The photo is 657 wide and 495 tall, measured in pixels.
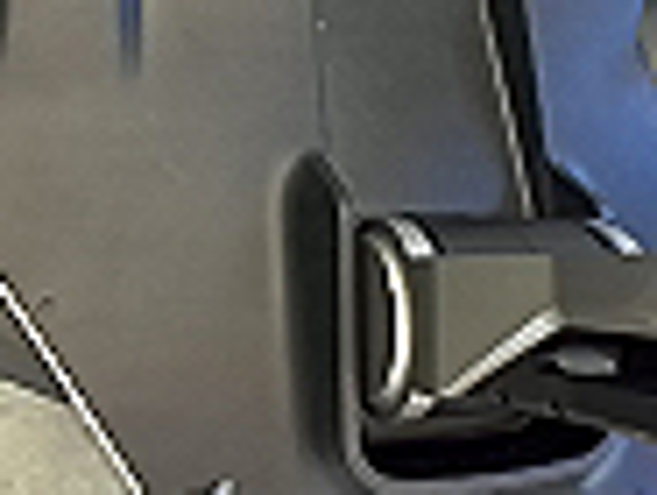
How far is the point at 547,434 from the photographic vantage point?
1.592 ft

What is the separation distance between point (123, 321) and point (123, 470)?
0.086 metres

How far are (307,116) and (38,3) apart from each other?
18.9 centimetres

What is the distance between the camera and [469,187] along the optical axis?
1.749 feet

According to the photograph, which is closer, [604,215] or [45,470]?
[604,215]

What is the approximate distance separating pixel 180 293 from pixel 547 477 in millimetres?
277

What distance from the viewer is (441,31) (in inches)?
22.19

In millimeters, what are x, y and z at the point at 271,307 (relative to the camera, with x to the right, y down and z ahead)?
(-37, 39, 417)

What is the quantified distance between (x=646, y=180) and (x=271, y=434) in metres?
0.393

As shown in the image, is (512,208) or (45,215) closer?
(45,215)

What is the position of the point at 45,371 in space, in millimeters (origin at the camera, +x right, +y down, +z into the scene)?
(-179, 78, 406)

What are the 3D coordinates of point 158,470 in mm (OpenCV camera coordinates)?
(-101, 132, 384)

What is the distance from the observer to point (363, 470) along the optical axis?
15.61 inches

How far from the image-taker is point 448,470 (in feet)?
1.393

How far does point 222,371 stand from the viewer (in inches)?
15.84

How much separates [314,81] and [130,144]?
0.137 m

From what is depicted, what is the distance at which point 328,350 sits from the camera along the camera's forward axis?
0.409m

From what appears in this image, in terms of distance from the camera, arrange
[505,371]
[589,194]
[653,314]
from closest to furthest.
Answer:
1. [653,314]
2. [505,371]
3. [589,194]

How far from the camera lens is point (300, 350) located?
0.413 meters

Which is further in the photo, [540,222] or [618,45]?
[618,45]

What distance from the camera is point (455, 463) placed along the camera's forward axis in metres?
0.434

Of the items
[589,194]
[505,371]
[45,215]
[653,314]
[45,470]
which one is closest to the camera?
[653,314]

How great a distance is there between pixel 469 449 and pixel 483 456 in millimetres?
11
